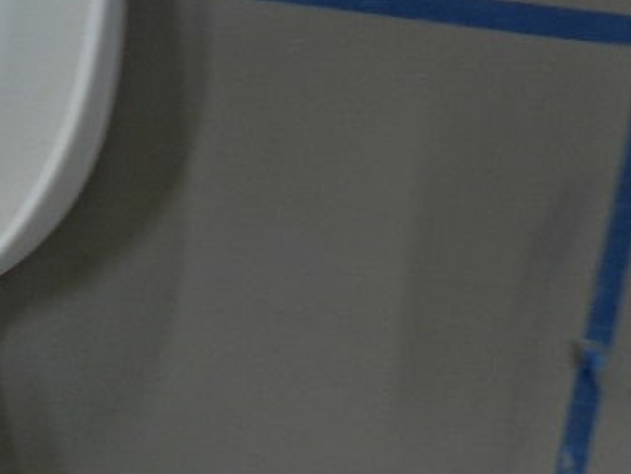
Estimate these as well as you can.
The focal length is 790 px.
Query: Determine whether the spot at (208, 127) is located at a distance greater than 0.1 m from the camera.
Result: yes
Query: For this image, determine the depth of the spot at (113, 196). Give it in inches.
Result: about 11.2 in
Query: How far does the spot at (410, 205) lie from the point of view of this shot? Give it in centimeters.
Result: about 28.4 cm
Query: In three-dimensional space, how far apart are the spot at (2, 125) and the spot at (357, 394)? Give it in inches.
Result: about 6.3 in
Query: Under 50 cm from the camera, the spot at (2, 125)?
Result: yes
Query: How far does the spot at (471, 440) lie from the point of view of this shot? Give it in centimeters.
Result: about 28.1 cm
